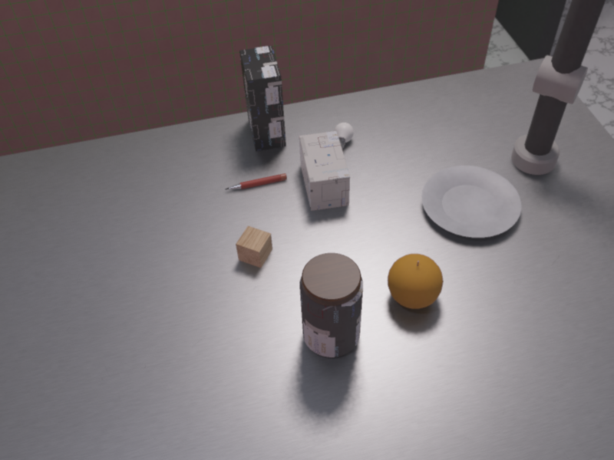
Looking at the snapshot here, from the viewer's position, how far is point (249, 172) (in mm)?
1185

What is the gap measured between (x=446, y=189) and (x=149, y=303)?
54.4 cm

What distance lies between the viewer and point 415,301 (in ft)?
3.078

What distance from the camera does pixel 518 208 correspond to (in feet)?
3.567

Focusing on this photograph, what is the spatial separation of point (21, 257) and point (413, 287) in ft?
2.123

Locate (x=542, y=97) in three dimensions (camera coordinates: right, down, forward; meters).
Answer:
(0.390, -0.220, 1.064)

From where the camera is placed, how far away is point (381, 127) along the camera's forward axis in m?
1.255

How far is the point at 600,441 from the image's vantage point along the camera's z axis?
841mm

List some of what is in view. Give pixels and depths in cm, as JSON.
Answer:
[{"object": "box", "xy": [324, 170], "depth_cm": 108.1}, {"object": "block", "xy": [254, 246], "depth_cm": 101.7}]

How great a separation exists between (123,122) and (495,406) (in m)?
1.101

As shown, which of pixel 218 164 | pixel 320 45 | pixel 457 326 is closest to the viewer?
pixel 457 326

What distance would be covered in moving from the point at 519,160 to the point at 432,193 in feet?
0.581

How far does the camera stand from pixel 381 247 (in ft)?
3.485

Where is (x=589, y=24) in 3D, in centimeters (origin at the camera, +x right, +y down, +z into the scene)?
(42.4, -30.9, 96.2)

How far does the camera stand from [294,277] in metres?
1.027

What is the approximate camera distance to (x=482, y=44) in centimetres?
164.7

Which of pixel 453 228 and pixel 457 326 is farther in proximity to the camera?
pixel 453 228
